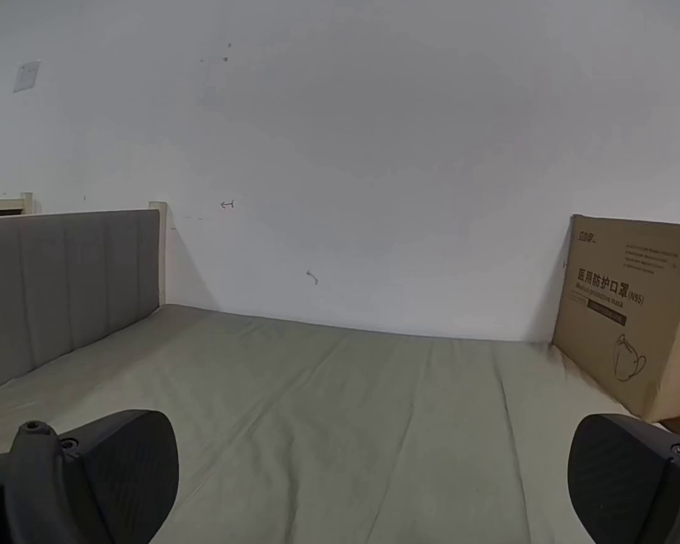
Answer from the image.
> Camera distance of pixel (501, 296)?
1.180 m
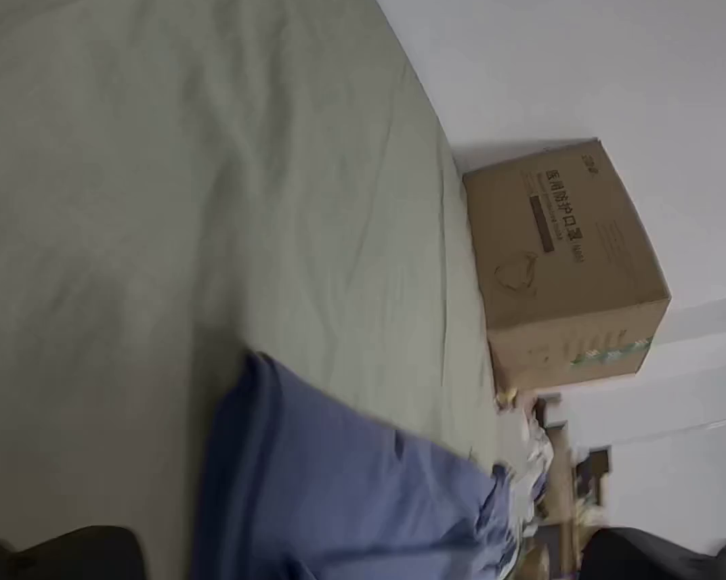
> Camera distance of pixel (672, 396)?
2.457 m
